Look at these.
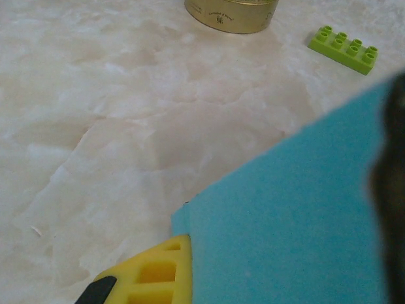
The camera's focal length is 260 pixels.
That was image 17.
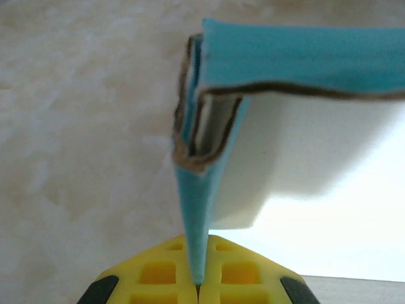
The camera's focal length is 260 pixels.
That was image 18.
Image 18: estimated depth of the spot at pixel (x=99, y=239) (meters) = 0.163
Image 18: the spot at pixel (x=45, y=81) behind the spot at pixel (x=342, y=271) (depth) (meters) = 0.082
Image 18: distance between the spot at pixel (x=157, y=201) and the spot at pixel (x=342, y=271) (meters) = 0.118
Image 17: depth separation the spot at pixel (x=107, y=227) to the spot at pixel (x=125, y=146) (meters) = 0.029
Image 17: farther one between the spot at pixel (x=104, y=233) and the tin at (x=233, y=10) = tin at (x=233, y=10)
